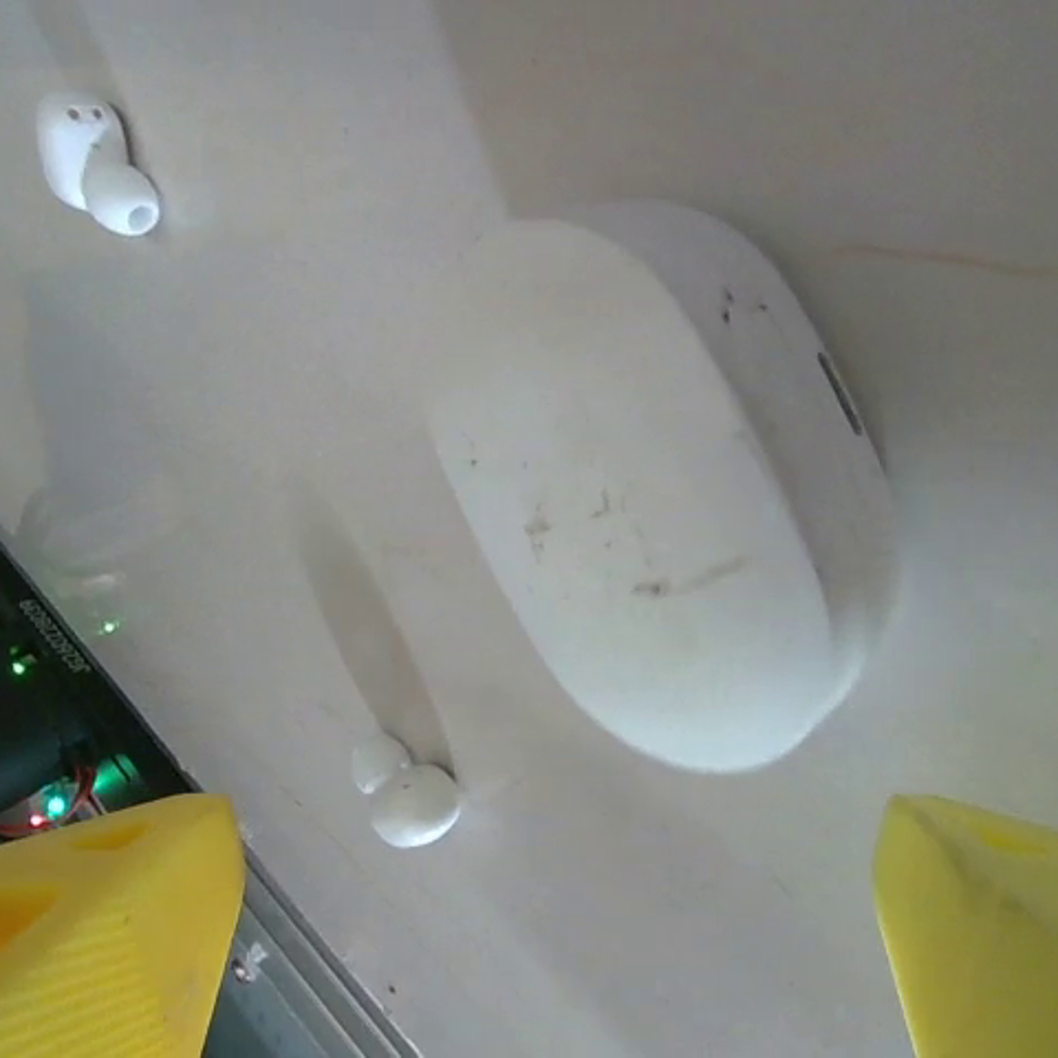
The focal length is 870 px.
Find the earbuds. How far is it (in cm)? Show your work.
Position in the image: (91, 159)
Opposite edges: (51, 188), (129, 148)
Span in pixels = sqrt((129 - 51)**2 + (188 - 148)**2) = 88 px
Real span ~ 1.6 cm
Depth = focal length * real span / span in pixels = 870 * 1.6 / 88 = 15.8 cm
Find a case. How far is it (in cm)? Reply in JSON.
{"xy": [662, 486], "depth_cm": 7.6}
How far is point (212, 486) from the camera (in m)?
0.20
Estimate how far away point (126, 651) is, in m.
0.29
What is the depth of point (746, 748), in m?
0.09
